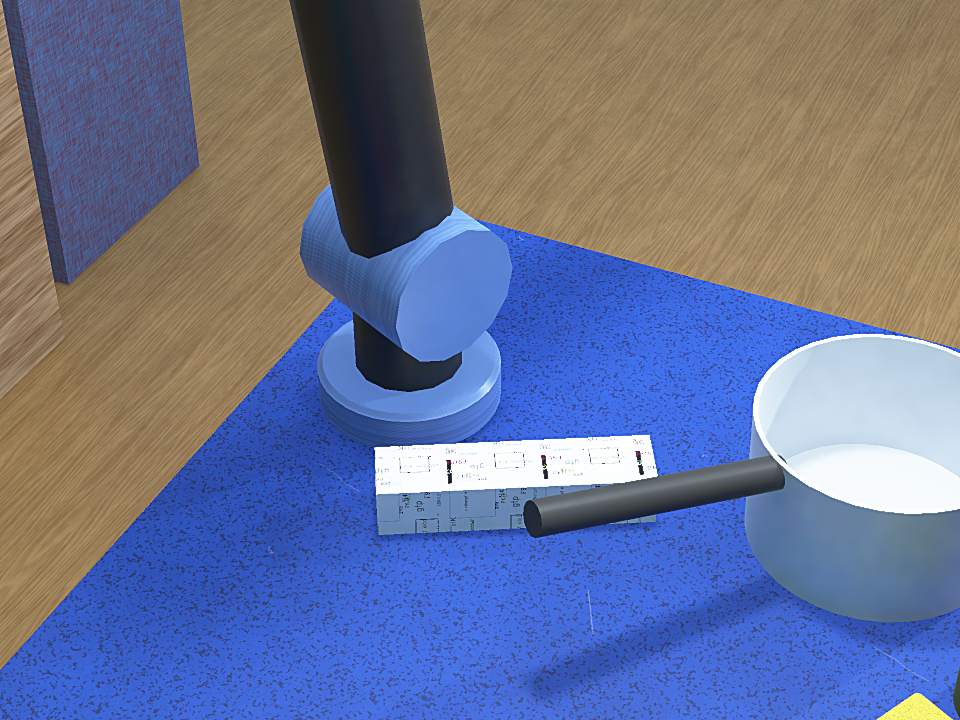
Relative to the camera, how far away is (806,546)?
1.117 metres

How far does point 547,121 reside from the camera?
286.8 centimetres

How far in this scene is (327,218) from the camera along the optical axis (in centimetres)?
121.1

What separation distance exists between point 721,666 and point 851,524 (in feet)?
0.381

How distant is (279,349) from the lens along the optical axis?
7.957ft

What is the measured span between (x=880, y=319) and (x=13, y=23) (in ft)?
3.917

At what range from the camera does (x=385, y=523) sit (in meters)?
1.185

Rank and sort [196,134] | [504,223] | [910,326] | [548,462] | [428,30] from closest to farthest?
1. [548,462]
2. [910,326]
3. [504,223]
4. [196,134]
5. [428,30]

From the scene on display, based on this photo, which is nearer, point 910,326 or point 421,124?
point 421,124

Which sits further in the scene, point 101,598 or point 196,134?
point 196,134

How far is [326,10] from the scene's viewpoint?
1.049 m

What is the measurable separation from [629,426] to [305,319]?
1.252m

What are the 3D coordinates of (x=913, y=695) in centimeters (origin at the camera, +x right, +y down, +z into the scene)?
(24.9, 19.2, 105.1)

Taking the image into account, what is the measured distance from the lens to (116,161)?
8.392 feet

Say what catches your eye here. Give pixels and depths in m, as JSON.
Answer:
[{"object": "pot", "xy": [846, 445], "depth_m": 1.252}]

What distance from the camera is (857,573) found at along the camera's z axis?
110.8cm

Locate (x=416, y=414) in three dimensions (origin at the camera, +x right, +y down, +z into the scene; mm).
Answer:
(-43, 37, 1234)

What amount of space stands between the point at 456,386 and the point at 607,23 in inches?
77.31
